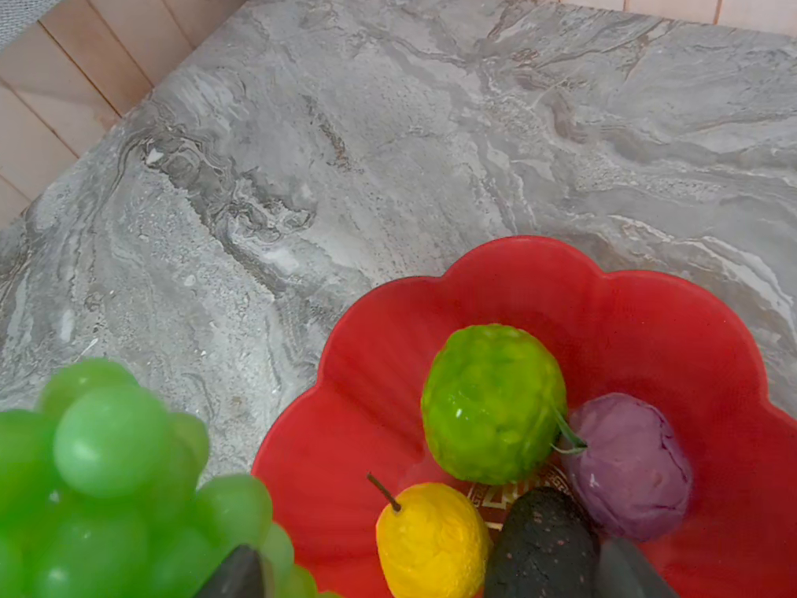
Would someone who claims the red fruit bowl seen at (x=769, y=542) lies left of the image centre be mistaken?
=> yes
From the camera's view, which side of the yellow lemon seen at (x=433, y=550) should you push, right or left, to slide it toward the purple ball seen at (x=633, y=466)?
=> left
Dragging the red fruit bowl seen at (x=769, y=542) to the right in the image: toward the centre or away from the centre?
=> away from the centre
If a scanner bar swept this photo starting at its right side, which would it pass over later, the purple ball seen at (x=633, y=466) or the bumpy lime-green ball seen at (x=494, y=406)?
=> the bumpy lime-green ball
